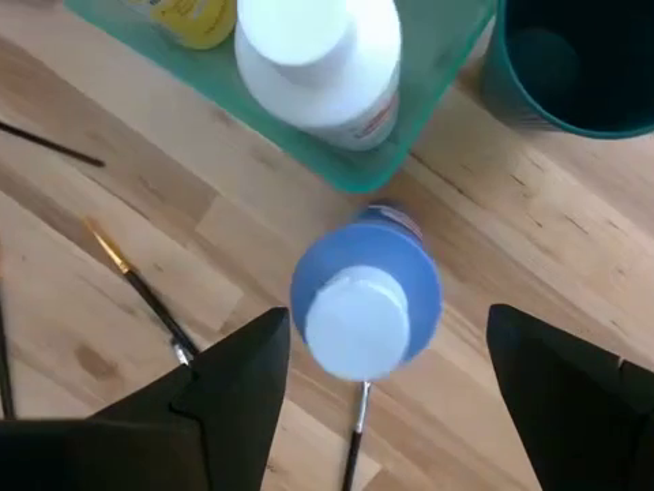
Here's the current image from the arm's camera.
- Give the depth of the blue bottle at (x=367, y=295) relative to the camera. Use m.
- 0.113 m
- How far does the spot at pixel (x=326, y=33) lie from the point of view of this shot in m?
- 0.104 m
- From where this photo was taken, how far away is the spot at pixel (x=443, y=377) in m?
- 0.284 m
- What's the range from the camera to the spot at pixel (x=598, y=154) in m?
- 0.248 m
- distance camera the spot at pixel (x=251, y=201)
Use m.
- 0.285 m
- What distance is the spot at pixel (x=353, y=453) from the camera at in m?
- 0.298 m
- The spot at pixel (x=620, y=269) is how far from the camera in m?
- 0.256 m
- How far away does the spot at pixel (x=536, y=131) sit from the point where this was shot in m?
- 0.251 m
